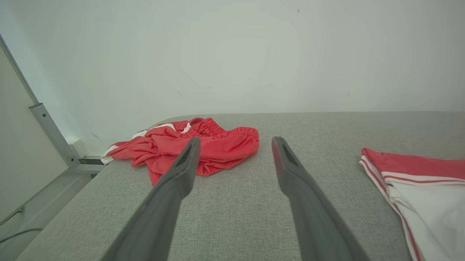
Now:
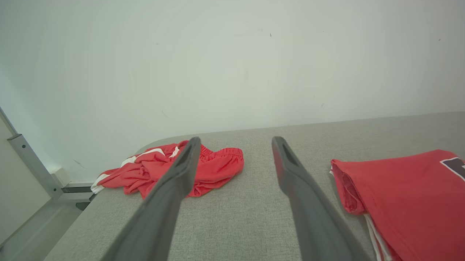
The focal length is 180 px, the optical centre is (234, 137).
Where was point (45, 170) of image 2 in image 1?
[64, 140]
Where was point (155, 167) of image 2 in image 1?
[165, 141]
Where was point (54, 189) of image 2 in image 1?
[72, 159]
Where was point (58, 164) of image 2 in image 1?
[76, 136]
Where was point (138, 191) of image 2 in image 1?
[145, 164]
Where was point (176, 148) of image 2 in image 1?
[188, 125]
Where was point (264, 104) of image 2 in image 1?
[285, 87]
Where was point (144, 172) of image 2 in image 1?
[153, 146]
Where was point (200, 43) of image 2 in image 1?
[221, 15]
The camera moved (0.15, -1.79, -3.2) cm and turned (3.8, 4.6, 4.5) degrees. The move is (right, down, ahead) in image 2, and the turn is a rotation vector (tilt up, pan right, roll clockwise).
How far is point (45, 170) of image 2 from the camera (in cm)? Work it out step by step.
Same point in image 1: (64, 140)
Lens distortion: too large to triangulate
Depth ≈ 72.3 cm
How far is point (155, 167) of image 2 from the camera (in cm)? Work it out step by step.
Same point in image 1: (165, 141)
Lens distortion: small
Without the rotation = (165, 141) rotated by (-3.8, -4.6, -4.5) degrees = (149, 160)
Disparity in y = 160 - 167 = -7 px, too small to triangulate
Depth ≈ 33.6 cm
